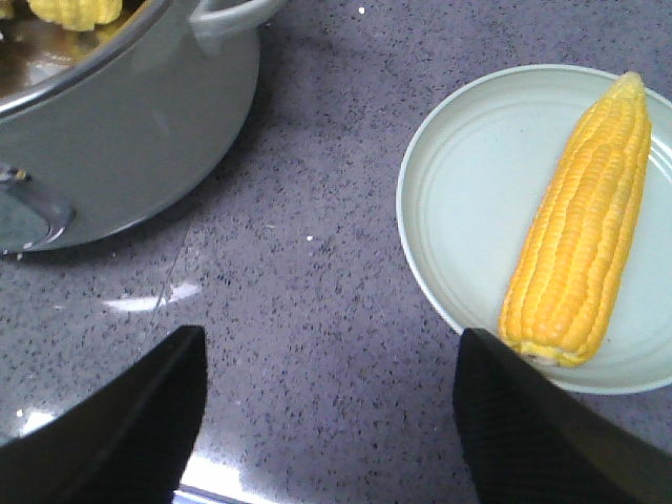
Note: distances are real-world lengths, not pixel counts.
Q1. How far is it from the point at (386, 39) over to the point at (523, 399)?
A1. 327 mm

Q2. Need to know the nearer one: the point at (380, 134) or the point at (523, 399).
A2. the point at (523, 399)

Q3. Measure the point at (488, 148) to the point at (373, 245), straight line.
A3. 95 mm

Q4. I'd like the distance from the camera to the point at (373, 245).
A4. 312 mm

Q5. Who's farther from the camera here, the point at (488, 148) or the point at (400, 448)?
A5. the point at (488, 148)

